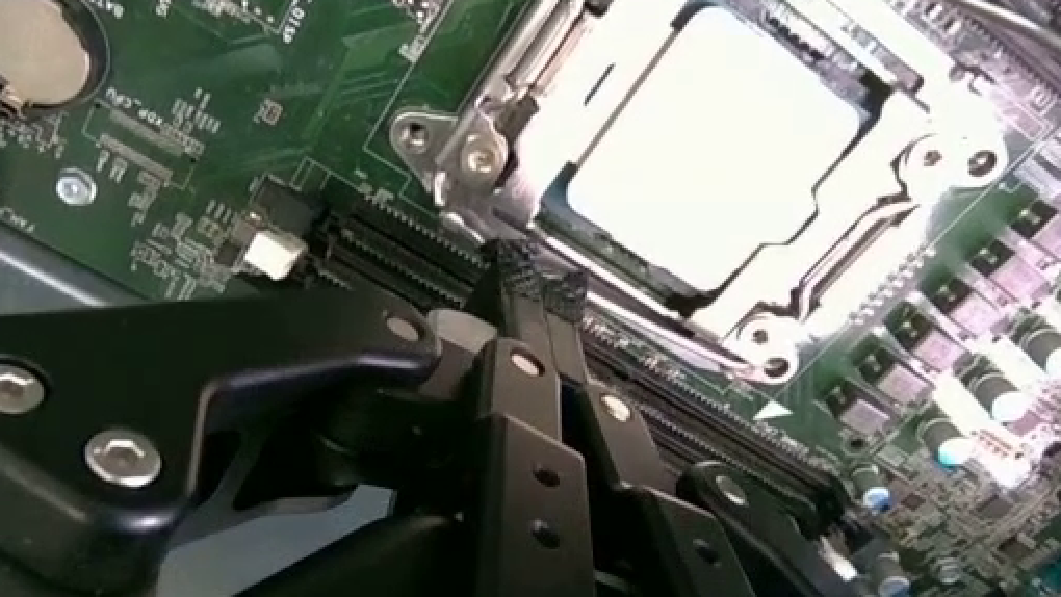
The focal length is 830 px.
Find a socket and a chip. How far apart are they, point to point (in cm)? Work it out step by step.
Socket: at (552, 202), depth ≈ 15.9 cm
Chip: at (725, 144), depth ≈ 14.9 cm
Gap across the image ≈ 3.1 cm
Depth gap = 15.9 - 14.9 = 1.0 cm
Straight-line distance = √(gap across the image² + depth gap²) = √(3.1² + 1.0²) = 3.3 cm
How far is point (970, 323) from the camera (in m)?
0.167
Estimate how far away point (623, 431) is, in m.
0.119
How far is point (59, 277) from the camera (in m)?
0.171
